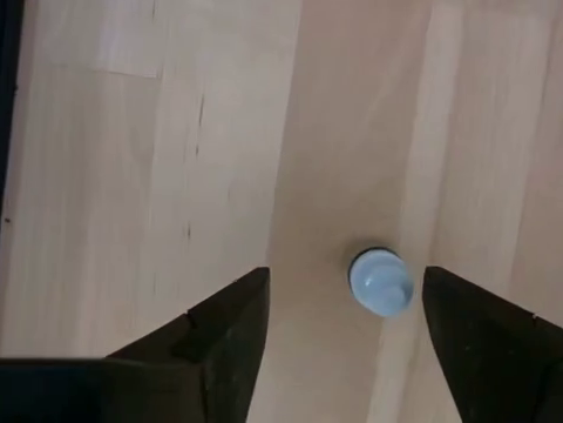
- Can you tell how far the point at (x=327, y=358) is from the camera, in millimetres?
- Around 134 millimetres.
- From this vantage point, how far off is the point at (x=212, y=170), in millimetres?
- Roughly 136 millimetres.
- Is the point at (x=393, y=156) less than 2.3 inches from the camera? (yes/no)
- no
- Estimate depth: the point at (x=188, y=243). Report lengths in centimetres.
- 13.6 centimetres from the camera.
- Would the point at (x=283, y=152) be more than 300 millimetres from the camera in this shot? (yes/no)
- no
